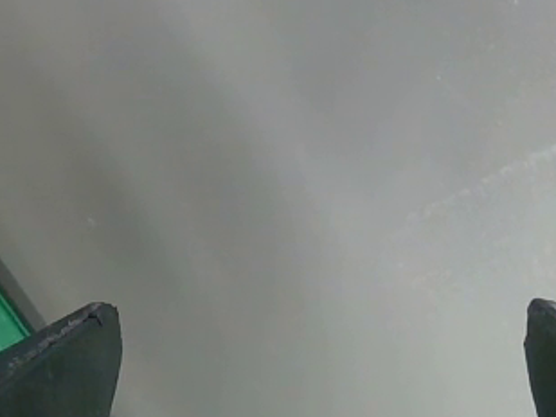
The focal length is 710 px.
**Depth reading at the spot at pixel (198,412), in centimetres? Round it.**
Approximately 28 cm.

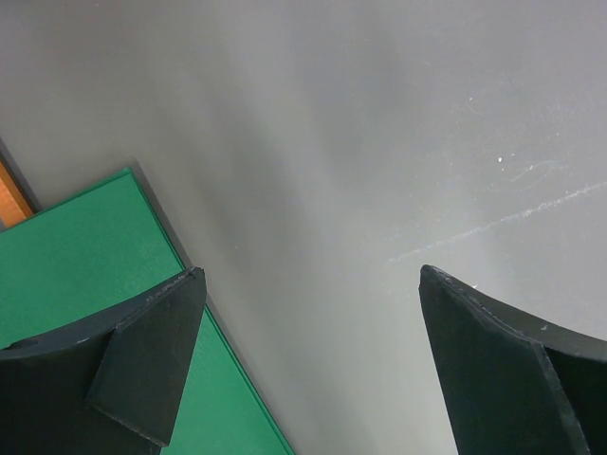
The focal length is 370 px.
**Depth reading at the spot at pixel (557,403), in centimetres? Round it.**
Approximately 6 cm.

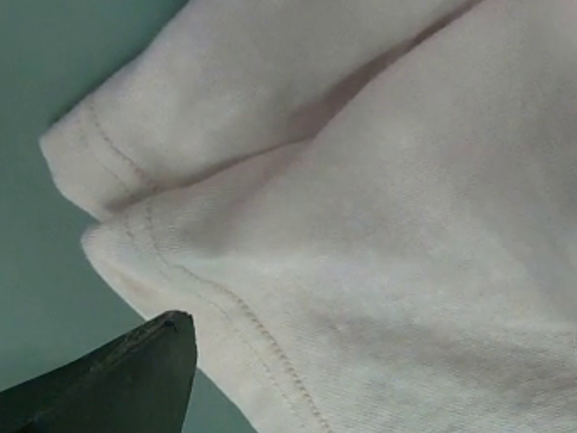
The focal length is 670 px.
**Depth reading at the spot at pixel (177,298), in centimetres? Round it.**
Approximately 18 cm.

